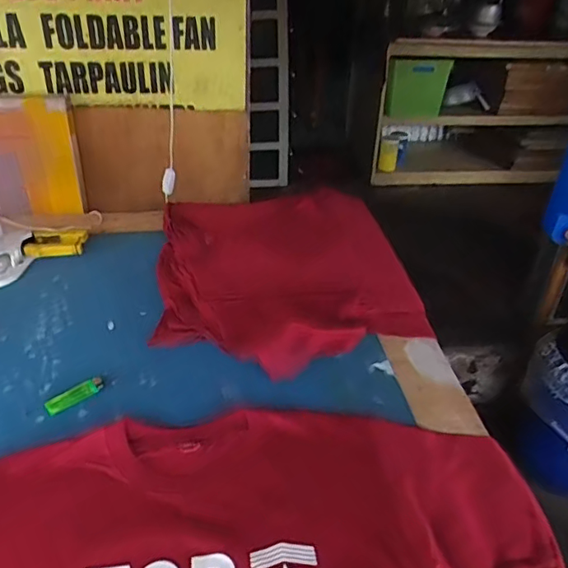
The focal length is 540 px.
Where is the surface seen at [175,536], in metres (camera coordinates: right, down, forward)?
(-0.115, 0.269, 0.572)

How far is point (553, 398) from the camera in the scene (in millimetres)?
1413

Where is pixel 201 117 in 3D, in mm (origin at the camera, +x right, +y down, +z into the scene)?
(-178, -360, 1158)

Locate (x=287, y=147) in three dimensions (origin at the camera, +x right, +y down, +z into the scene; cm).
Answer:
(1.6, -59.5, 234.6)

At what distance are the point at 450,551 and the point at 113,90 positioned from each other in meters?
1.022

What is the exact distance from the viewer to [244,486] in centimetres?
62.0

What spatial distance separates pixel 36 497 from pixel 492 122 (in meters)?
2.154

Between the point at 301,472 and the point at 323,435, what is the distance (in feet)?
0.201

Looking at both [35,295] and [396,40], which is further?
[396,40]

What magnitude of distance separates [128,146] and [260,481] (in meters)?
0.829

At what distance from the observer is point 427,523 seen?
57.9cm

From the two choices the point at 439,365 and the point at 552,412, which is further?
the point at 552,412

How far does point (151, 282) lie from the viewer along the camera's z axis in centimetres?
92.7

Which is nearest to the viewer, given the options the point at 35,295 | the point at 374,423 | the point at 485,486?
the point at 485,486

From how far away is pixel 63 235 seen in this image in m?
1.018

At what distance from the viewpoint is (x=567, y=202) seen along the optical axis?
1.262m

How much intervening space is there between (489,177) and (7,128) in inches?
74.82

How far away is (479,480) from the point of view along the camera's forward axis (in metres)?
0.623

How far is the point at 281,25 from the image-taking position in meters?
2.017

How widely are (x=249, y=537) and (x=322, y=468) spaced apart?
11.6 cm

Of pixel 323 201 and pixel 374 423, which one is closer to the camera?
pixel 374 423

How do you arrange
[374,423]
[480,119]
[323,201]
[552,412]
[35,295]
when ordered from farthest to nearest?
[480,119] > [552,412] > [323,201] > [35,295] > [374,423]

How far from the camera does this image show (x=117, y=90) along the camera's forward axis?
3.649ft
